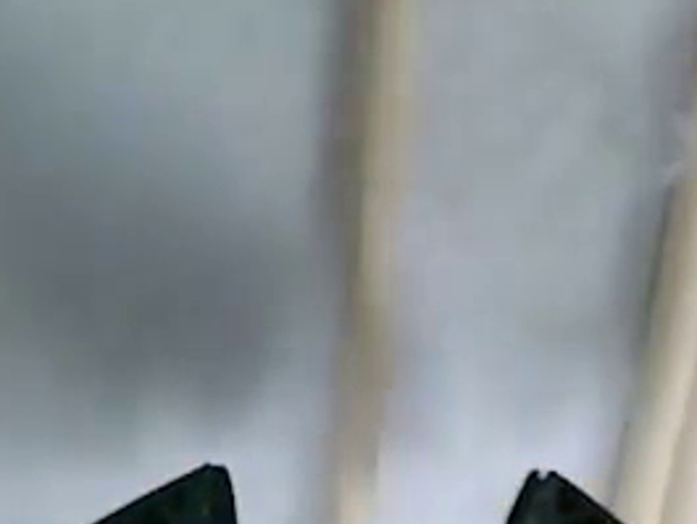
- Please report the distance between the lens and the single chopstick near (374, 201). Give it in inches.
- About 5.9 inches.
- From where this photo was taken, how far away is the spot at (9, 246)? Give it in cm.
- About 14.3 centimetres.
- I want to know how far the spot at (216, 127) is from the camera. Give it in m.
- About 0.144 metres.
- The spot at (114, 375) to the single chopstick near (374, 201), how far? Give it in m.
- About 0.040 metres.
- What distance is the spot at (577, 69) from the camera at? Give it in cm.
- About 15.1 centimetres.
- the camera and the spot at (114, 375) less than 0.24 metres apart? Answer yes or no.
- Yes.
